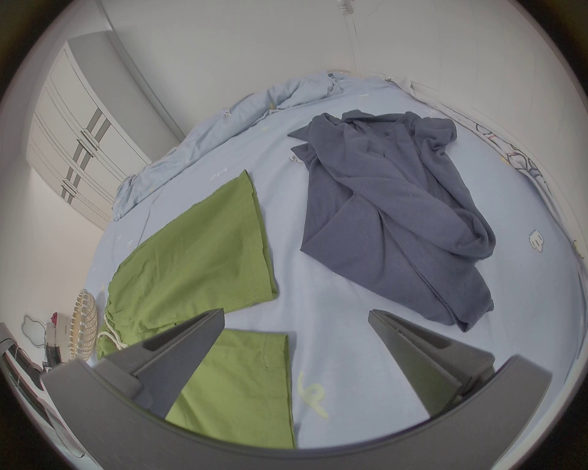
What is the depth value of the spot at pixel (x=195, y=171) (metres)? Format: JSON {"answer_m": 0.446}
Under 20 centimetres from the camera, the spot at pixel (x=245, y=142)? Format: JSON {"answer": false}
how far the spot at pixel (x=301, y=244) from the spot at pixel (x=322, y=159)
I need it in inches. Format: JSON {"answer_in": 5.8}
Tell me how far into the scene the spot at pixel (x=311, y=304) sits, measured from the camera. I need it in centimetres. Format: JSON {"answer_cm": 15.3}
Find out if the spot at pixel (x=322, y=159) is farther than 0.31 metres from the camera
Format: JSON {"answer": false}
